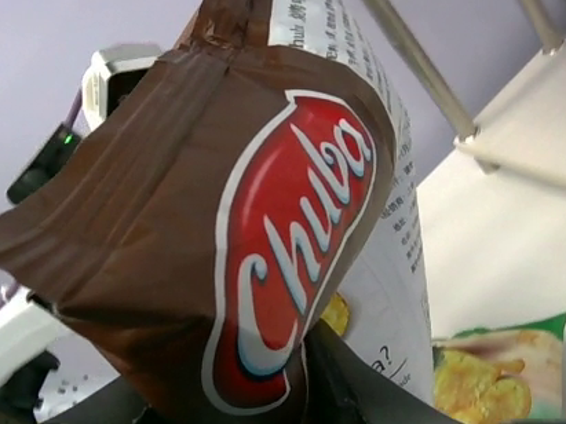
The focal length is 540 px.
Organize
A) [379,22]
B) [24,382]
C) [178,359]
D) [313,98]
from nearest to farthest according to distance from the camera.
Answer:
[178,359]
[313,98]
[24,382]
[379,22]

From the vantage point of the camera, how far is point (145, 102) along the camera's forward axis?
3.77 inches

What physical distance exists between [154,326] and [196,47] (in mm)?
56

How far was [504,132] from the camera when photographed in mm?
703

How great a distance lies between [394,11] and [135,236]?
0.638 metres

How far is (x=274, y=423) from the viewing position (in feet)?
0.314

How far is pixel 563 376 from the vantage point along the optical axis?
504 millimetres

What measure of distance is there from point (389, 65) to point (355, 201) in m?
0.770

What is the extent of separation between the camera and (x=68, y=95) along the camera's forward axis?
0.721 meters

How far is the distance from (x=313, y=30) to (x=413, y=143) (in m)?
0.802

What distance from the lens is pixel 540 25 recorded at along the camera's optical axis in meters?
0.732

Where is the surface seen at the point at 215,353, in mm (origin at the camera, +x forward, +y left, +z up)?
(80, 10, -21)

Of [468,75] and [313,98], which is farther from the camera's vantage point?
[468,75]

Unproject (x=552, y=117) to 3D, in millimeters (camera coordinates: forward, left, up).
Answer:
(659, -318, 110)

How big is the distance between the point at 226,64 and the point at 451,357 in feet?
1.516

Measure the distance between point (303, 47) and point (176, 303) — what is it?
0.209 feet

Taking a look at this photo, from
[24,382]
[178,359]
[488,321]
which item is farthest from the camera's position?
[488,321]

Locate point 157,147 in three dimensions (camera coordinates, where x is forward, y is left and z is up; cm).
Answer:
(8.9, 2.1, 1.0)

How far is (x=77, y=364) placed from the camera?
581 millimetres

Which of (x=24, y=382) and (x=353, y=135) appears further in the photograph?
(x=24, y=382)

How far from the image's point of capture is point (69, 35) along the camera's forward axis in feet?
2.295

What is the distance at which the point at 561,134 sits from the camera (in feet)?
2.071
